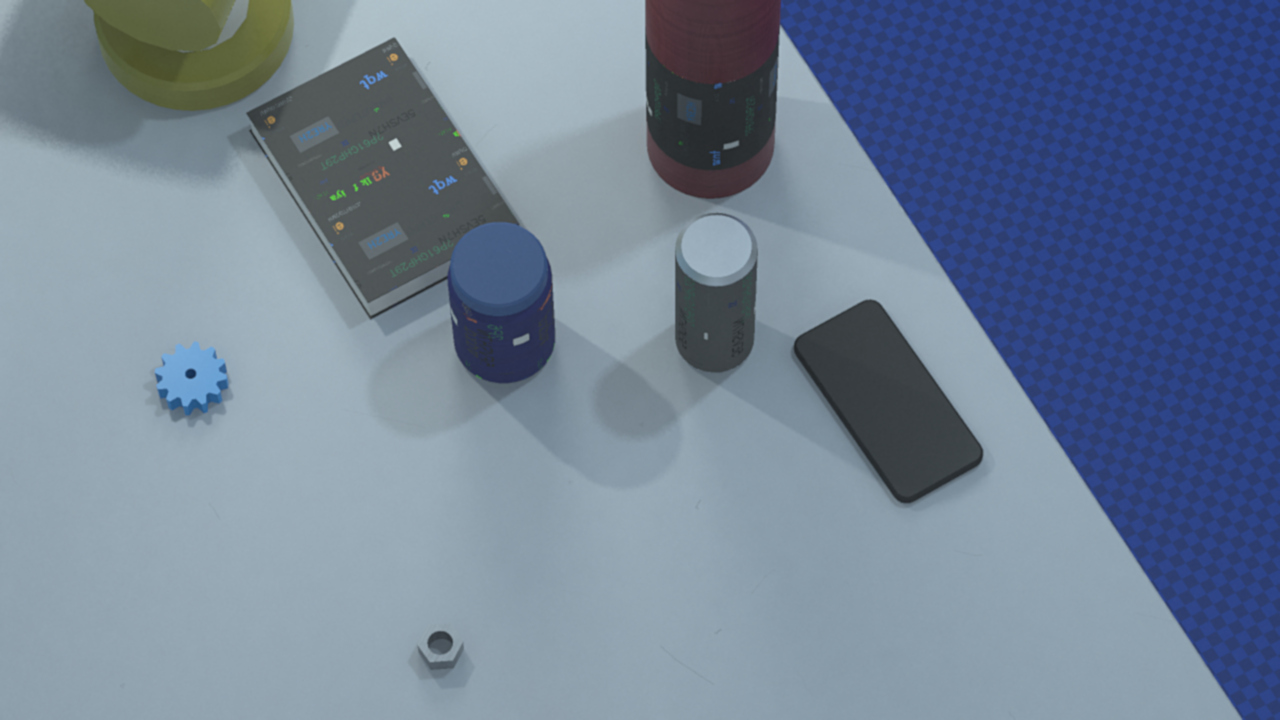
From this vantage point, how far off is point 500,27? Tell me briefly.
Depth: 9.5 ft.
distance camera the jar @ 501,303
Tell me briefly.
About 8.8 ft.
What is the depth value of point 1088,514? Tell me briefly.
9.0 ft from the camera.
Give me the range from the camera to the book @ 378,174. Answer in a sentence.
I'd say 9.3 ft.
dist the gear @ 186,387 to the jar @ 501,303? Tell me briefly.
0.8 ft
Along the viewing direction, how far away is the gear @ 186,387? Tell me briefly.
9.1 ft from the camera.
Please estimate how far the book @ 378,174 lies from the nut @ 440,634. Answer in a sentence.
The distance is about 1.1 ft.
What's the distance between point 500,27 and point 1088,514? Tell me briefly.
Close to 1.8 ft.
